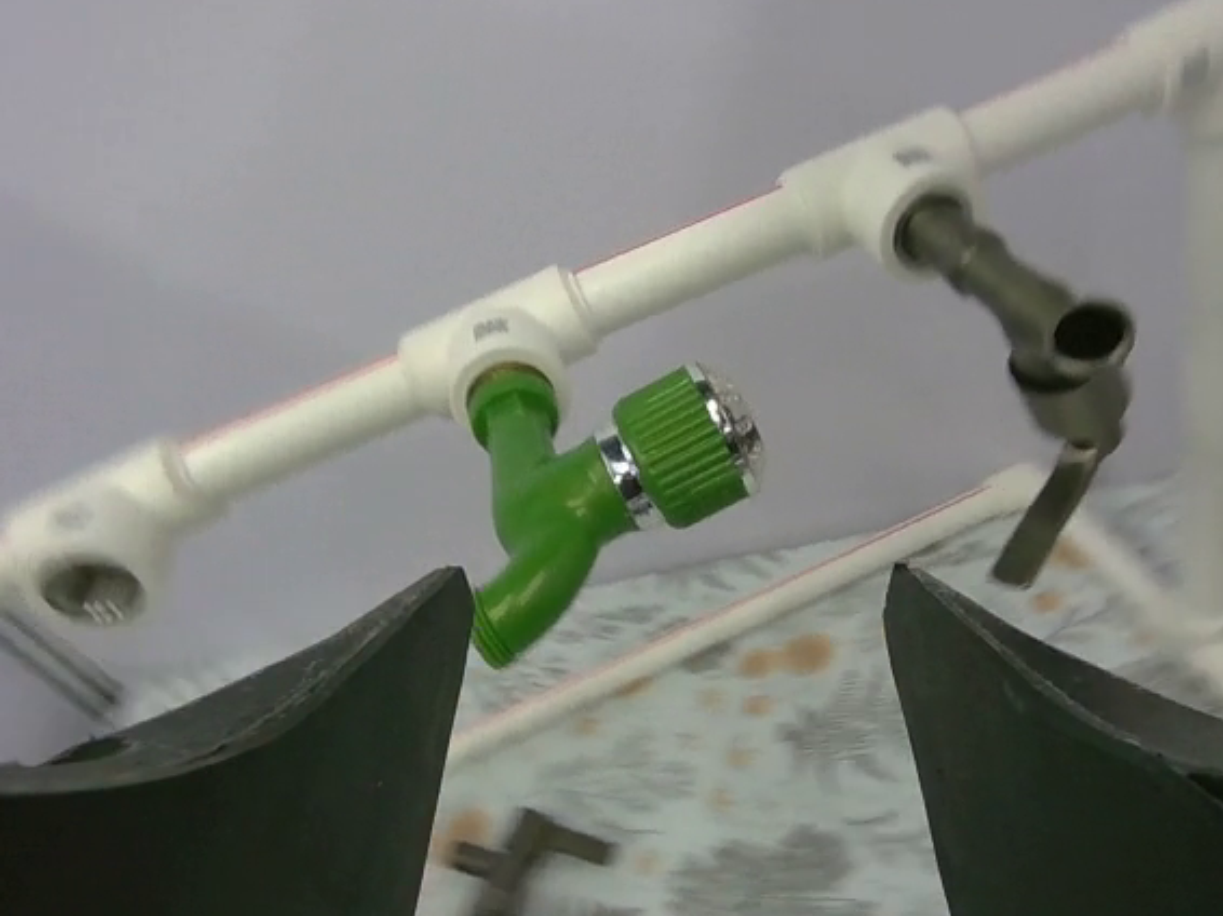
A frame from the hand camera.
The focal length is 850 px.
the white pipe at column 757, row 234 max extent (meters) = 0.079
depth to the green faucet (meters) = 0.201
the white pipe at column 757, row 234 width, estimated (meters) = 0.022
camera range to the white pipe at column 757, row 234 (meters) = 0.288
